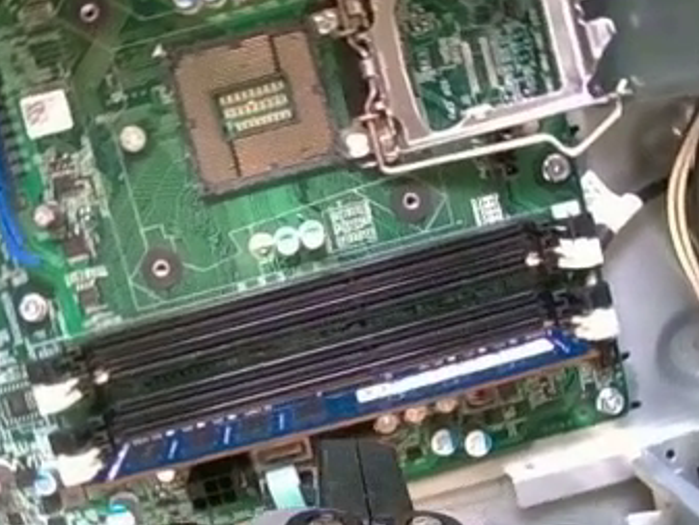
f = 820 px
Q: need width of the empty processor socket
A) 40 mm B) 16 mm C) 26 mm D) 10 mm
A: A) 40 mm
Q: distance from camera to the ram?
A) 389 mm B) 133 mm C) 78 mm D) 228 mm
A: D) 228 mm
